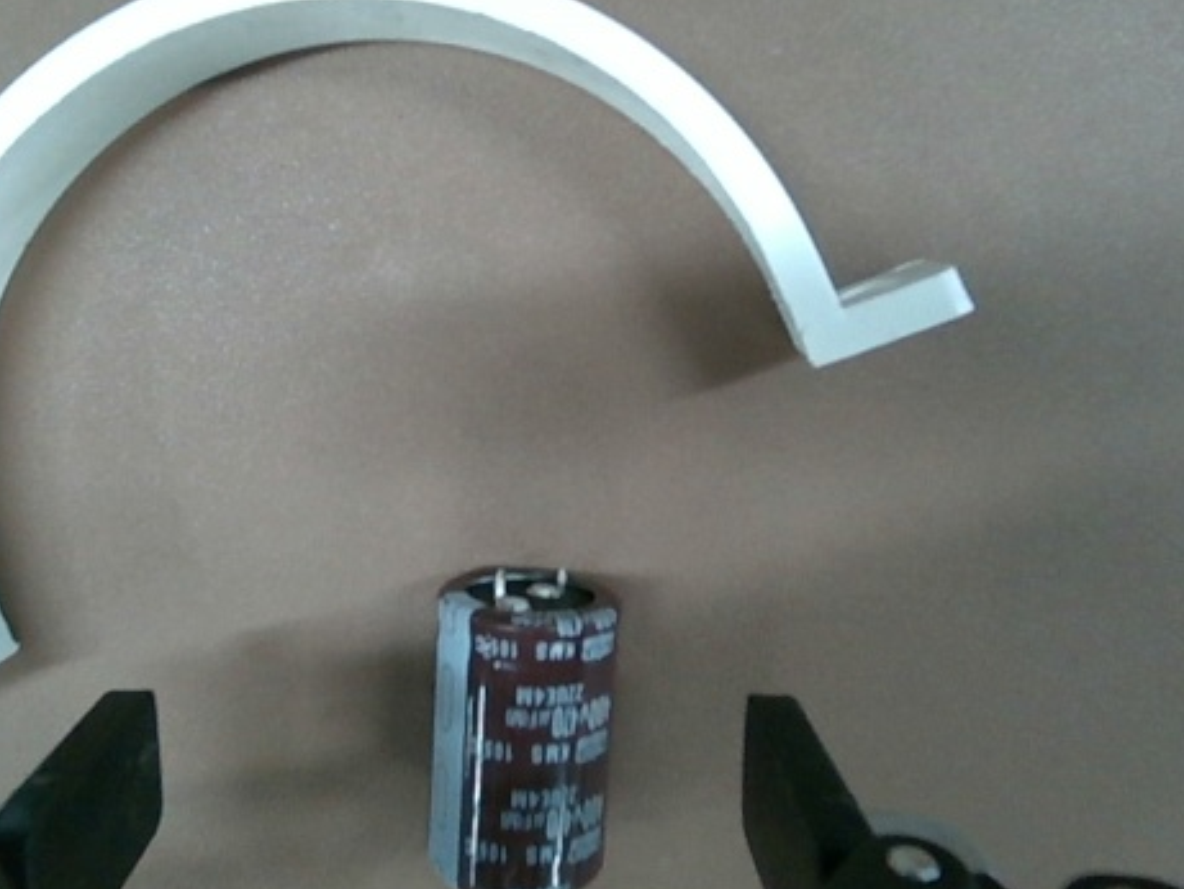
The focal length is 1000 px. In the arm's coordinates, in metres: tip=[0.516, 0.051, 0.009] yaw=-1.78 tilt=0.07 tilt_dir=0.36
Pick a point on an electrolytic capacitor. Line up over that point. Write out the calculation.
Electrolytic capacitor: at (525, 738)
Going straight down, the gripper lands at: (451, 749)
Offset right in the picture ≈ 0.013 m
Offset up in the picture ≈ 0.007 m
Picture right, in the arm's axes = (cos(yaw), sin(yaw)) = (cos(-1.78), sin(-1.78)) = (-0.208, -0.978)
Picture up, in the arm's axes = (-sin(yaw), cos(yaw)) = (0.978, -0.208)
Move = offset right · picture right + offset up · picture up = 0.013 · (-0.208, -0.978) + 0.007 · (0.978, -0.208) = (0.004, -0.014) m
New position = tip + move = (0.516, 0.051) + (0.004, -0.014) = (0.520, 0.037) m
Distance to move = √(0.004² + (-0.014)²) = 0.015 m
Lined up before moving (within 0.02 m)? 0.015 < 0.02, so yes
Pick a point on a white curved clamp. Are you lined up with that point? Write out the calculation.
White curved clamp: at (324, 1)
Going straight down, the gripper lands at: (451, 749)
Offset right in the picture ≈ -0.016 m
Offset up in the picture ≈ 0.119 m
Picture right, in the arm's axes = (cos(yaw), sin(yaw)) = (cos(-1.78), sin(-1.78)) = (-0.208, -0.978)
Picture up, in the arm's axes = (-sin(yaw), cos(yaw)) = (0.978, -0.208)
Move = offset right · picture right + offset up · picture up = -0.016 · (-0.208, -0.978) + 0.119 · (0.978, -0.208) = (0.120, -0.009) m
New position = tip + move = (0.516, 0.051) + (0.120, -0.009) = (0.636, 0.042) m
Distance to move = √(0.120² + (-0.009)²) = 0.120 m
Lined up (within 0.02 m)? 0.120 ≥ 0.02, so no
